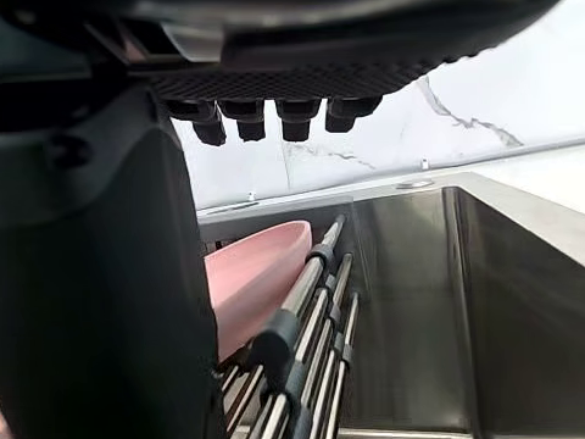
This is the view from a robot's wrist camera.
Q1. Which sits in front relative to the camera, the point at column 288, row 377 or the point at column 514, row 99?
A1. point at column 288, row 377

Q2. Which sits in front relative to the camera, the point at column 572, row 394 or the point at column 332, row 179?
A2. point at column 572, row 394

Q3. Give me the depth of the point at column 501, row 70. I need it in millimeters. Digits only.
A3. 355

Q4. What's the distance to the point at column 402, row 123 from the camera position (millimeters)? Digits only.
A4. 388

Q5. Checking: how far is the point at column 418, row 170 from my camera right now (millimeters)? Digits only.
A5. 393

